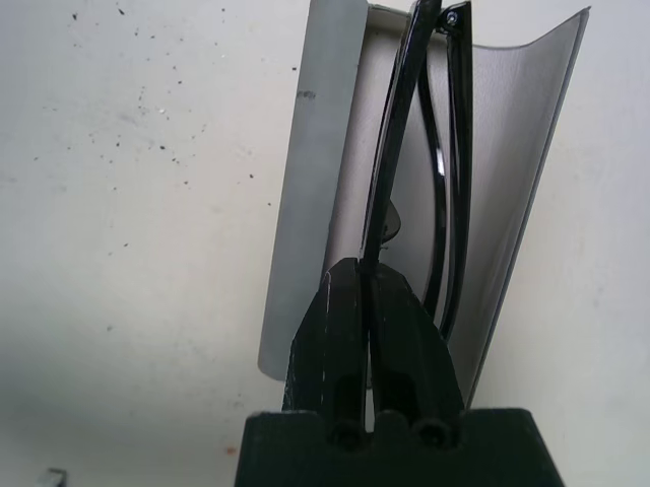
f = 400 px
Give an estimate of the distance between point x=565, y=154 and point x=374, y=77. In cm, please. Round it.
About 9 centimeters.

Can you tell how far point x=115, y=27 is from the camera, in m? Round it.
About 0.16 meters.

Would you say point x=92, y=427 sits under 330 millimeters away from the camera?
Yes.

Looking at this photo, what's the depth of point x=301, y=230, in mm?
About 152 millimeters.

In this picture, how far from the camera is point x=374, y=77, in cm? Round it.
About 16 centimeters.

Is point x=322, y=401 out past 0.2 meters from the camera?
No.

